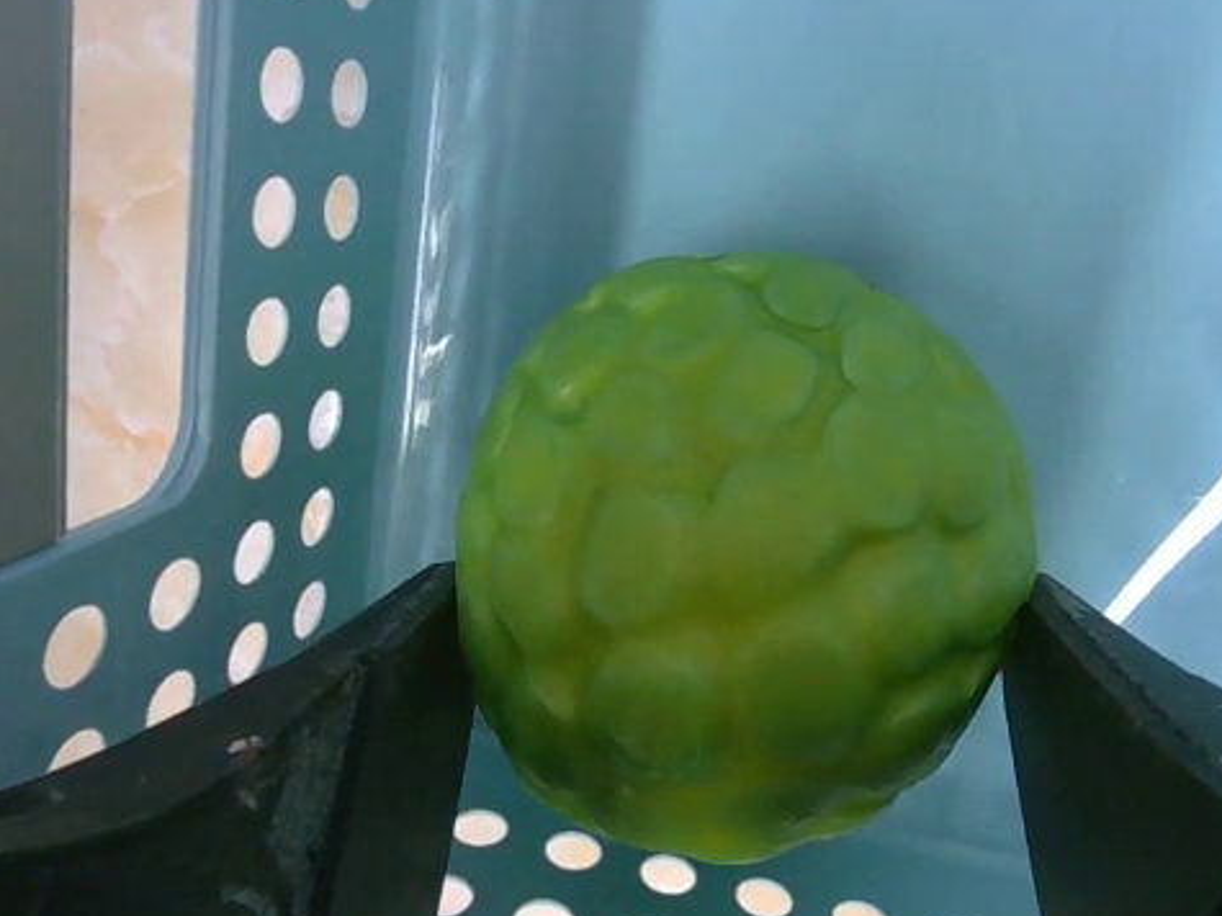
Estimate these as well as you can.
Width-wise, the light green bumpy fruit comes in at 62 mm.
